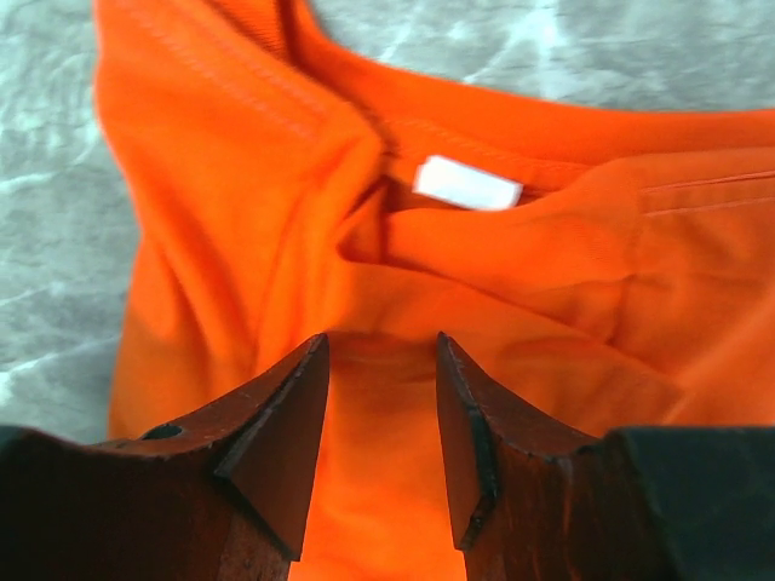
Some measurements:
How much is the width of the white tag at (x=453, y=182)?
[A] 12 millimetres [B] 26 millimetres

[A]

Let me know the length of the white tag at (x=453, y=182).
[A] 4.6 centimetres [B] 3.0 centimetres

[B]

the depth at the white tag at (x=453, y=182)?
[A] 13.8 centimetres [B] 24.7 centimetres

[A]

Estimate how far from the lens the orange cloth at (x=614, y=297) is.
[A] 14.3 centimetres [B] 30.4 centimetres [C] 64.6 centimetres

[A]

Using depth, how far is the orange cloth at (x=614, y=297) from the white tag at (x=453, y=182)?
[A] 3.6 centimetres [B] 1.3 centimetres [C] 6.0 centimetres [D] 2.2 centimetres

[C]

